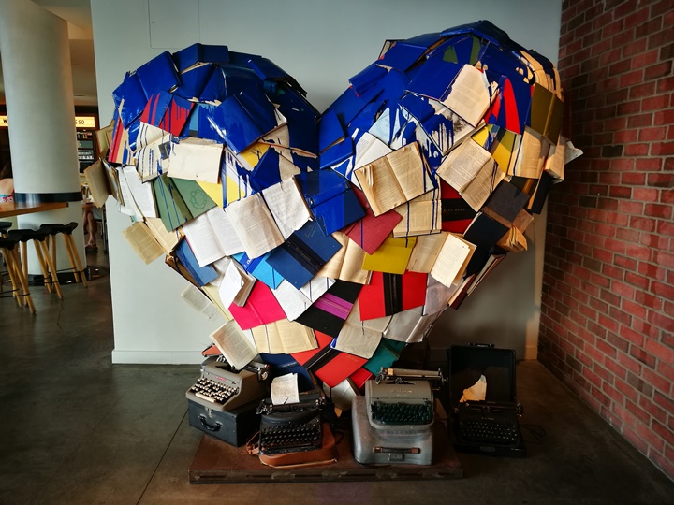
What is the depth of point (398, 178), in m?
2.291
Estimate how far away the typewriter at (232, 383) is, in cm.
255.9
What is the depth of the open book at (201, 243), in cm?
240.2
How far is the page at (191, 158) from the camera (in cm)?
232.2
